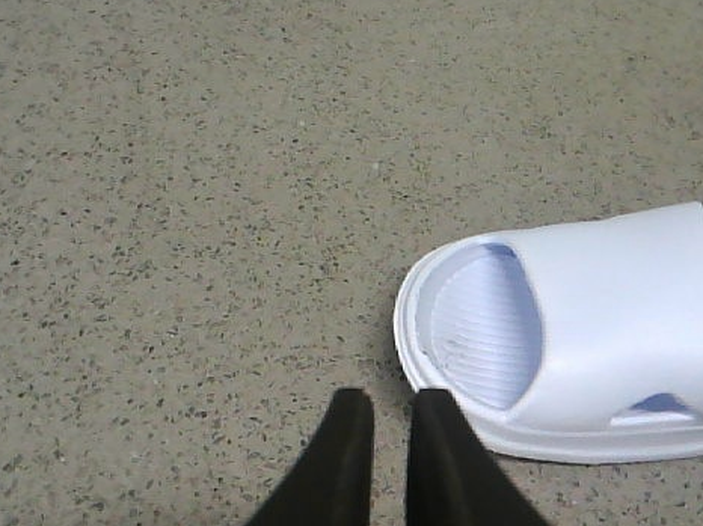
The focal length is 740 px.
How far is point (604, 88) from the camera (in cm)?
42.5
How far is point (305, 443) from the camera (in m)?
0.262
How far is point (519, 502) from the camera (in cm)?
8.3
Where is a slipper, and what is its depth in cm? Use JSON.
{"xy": [638, 336], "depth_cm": 25.7}
